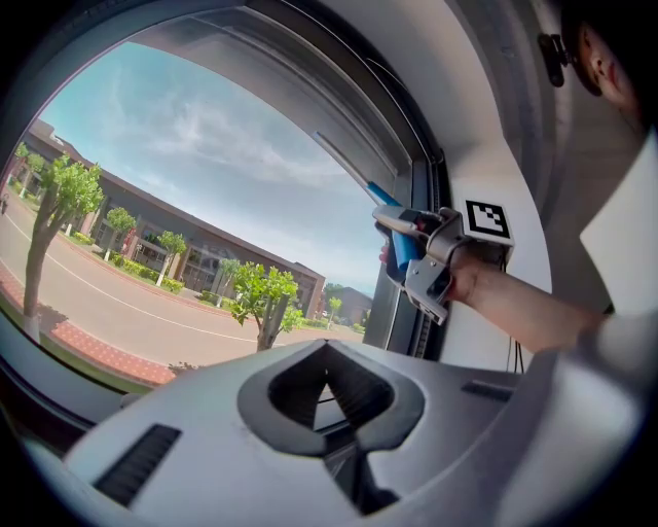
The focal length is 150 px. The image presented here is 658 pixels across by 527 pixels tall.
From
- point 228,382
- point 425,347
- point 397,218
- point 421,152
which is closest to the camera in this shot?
point 228,382

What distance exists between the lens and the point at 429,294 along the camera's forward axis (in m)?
0.15

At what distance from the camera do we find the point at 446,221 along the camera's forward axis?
149mm

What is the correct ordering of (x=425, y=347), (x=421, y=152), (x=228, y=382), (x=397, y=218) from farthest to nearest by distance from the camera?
(x=421, y=152)
(x=425, y=347)
(x=397, y=218)
(x=228, y=382)

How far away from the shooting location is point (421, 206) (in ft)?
1.34

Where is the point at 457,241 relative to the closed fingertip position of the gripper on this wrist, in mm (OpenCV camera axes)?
(132, -78, 28)

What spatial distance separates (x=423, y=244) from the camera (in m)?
0.20

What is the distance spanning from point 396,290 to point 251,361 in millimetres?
388

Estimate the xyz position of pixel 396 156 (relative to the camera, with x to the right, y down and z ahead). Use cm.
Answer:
(26.6, -41.9, 50.2)

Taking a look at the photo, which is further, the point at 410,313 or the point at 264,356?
the point at 410,313

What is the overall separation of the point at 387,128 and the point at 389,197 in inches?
15.98

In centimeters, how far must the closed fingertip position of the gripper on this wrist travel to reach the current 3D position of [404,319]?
29.6

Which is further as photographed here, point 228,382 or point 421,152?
point 421,152

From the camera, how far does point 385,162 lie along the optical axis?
511 millimetres

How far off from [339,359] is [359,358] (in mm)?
14

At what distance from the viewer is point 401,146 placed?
18.11 inches

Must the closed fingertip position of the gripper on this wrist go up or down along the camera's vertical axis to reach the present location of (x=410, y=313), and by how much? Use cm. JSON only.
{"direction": "down", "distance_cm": 6.3}

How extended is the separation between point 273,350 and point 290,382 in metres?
0.02

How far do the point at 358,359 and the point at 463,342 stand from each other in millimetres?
389

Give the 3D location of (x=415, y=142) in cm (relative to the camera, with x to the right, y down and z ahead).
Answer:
(30.5, -42.3, 41.1)

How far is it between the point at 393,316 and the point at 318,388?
1.068 ft

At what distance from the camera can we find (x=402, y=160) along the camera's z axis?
19.96 inches

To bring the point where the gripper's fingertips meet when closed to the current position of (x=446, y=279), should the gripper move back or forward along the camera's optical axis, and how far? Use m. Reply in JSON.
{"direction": "forward", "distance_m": 0.047}

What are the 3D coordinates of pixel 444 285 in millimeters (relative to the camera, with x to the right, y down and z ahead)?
(137, 25, 156)

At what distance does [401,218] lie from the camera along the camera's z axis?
7.87 inches

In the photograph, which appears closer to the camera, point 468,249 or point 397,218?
point 468,249

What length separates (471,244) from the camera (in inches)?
5.35
